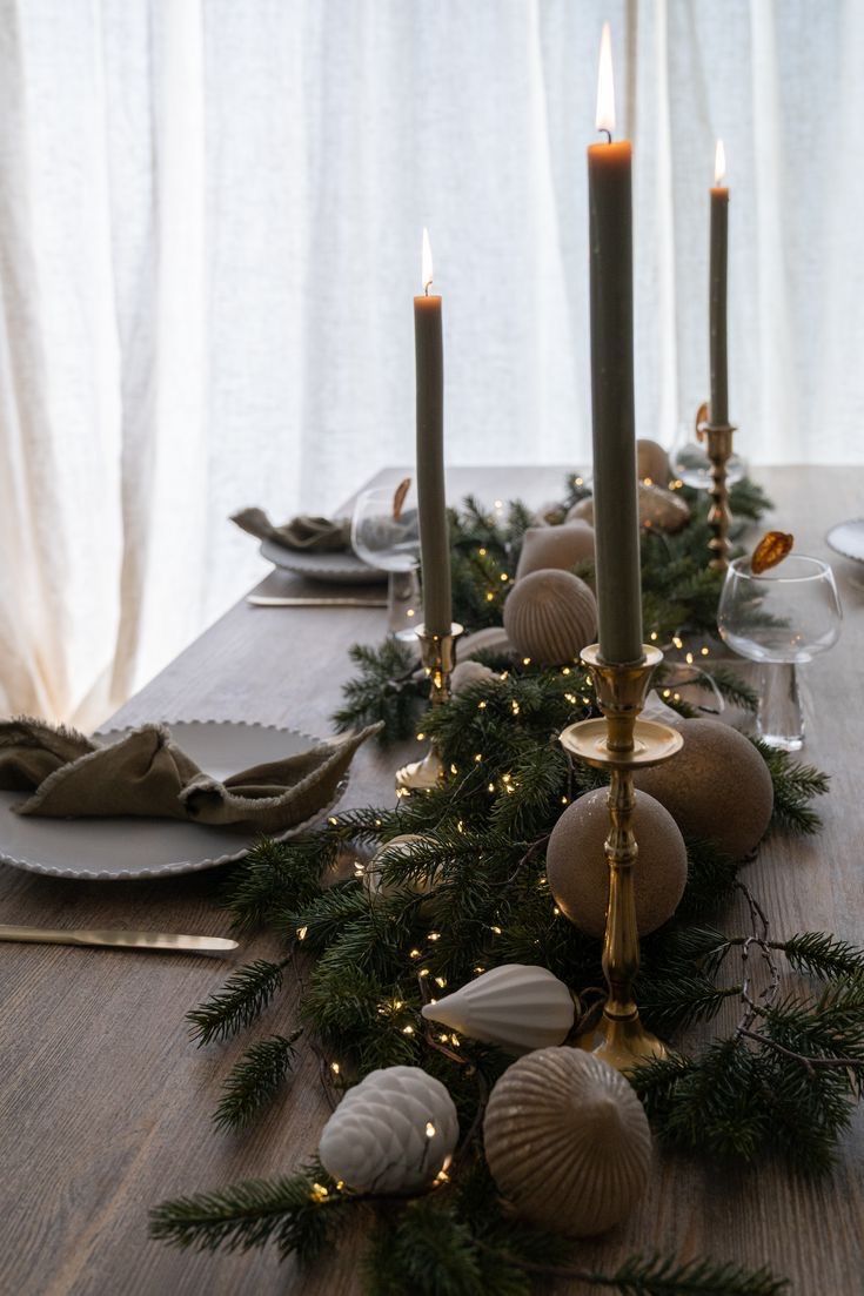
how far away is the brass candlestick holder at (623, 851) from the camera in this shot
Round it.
98 centimetres
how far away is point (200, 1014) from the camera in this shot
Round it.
108 centimetres
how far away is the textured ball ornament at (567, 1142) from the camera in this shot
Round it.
89 centimetres
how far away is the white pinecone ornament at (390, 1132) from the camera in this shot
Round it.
91 centimetres
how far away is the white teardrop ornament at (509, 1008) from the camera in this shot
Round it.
100 centimetres
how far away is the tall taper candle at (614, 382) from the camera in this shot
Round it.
90 centimetres
